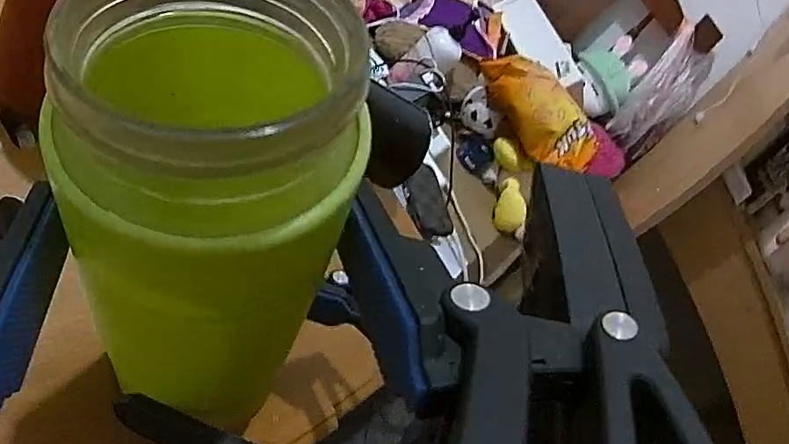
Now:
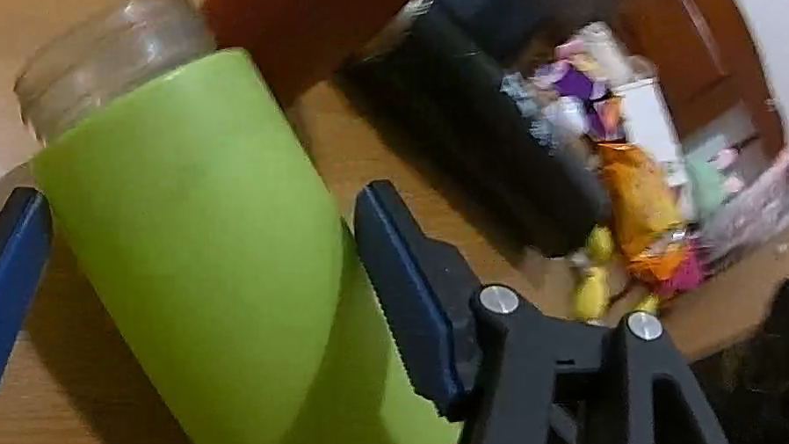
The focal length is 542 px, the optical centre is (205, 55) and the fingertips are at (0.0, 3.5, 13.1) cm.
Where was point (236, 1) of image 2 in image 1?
[3, 46]
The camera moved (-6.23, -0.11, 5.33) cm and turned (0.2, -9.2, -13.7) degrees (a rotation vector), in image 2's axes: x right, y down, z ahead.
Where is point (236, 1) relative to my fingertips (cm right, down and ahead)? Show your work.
Match in image 1: (3, 46)
Lens distortion: too large to triangulate
Depth by eye ≈ 20.5 cm
Right of the camera = (x − centre x) × depth ÷ focal length = (236 − 205) × 20.5 ÷ 542 = 1.2 cm
Down from the camera = (y − centre y) × depth ÷ focal length = (1 − 55) × 20.5 ÷ 542 = -2.0 cm
From the fingertips = (right, down, depth) − fingertips = (1.2, -2.0, 20.5) − (0.0, 3.5, 13.1) = (1.2, -5.5, 7.4) cm
Between the fingers? no
